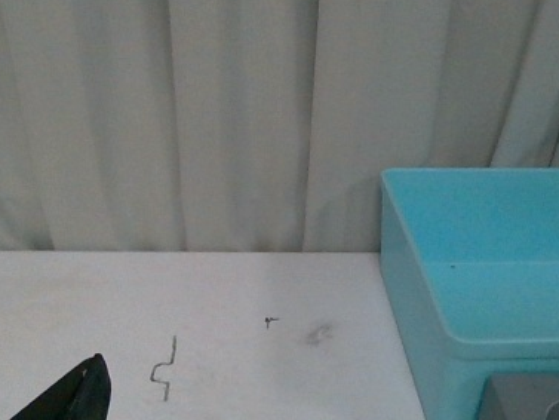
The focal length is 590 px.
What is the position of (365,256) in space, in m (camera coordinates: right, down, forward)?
(0.087, 0.047, 0.596)

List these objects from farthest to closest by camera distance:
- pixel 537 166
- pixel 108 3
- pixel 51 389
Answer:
pixel 537 166 → pixel 108 3 → pixel 51 389

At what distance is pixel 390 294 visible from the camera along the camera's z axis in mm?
521

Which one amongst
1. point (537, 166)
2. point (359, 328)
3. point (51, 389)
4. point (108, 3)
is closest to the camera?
point (51, 389)

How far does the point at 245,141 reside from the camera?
0.528 metres

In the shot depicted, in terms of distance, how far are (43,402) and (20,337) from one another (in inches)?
17.64

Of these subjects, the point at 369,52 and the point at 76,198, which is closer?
the point at 369,52

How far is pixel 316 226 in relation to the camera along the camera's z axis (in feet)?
1.906

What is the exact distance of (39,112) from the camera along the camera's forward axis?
499mm

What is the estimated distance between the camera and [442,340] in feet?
1.150

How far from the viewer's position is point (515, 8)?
0.478m

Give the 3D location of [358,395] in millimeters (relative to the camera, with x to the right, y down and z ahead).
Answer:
(58, 138, 433)

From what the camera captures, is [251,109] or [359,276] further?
[359,276]

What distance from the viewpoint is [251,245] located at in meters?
0.601

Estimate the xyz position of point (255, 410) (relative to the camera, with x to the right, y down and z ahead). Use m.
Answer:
(-0.017, 0.144, 0.419)

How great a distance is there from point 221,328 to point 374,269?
0.552ft

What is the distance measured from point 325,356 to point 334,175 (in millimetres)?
167

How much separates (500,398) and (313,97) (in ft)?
0.909

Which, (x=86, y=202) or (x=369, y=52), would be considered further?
(x=86, y=202)

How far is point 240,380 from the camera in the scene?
446 mm

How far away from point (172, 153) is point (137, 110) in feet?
0.165

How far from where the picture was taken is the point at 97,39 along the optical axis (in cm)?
47.4

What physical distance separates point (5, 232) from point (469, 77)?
0.462m
